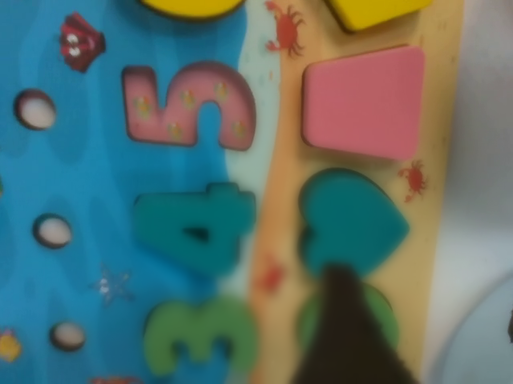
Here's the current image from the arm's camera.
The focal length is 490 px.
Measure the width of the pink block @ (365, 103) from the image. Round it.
It measures about 4 cm.

